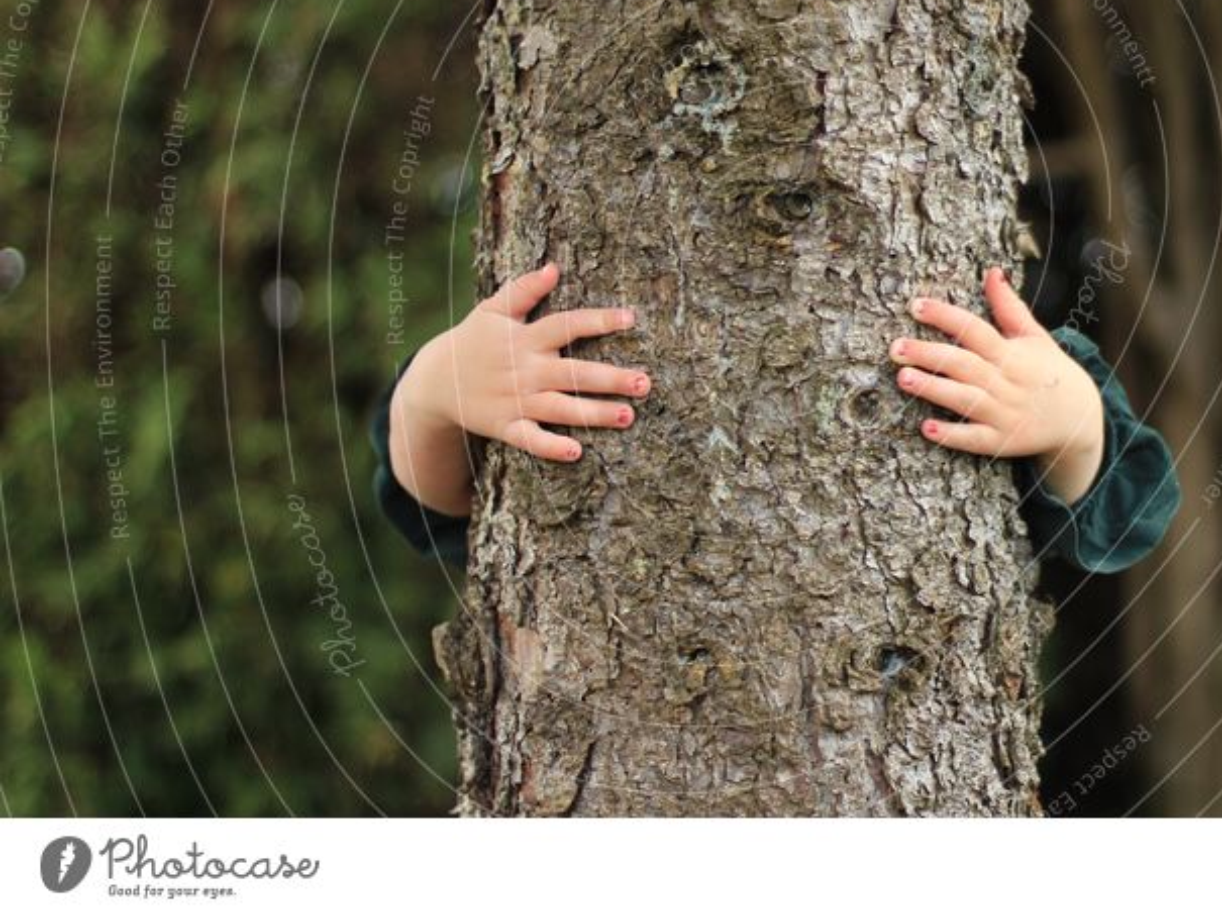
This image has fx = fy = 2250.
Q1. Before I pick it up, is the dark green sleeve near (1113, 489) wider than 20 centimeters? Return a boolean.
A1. false

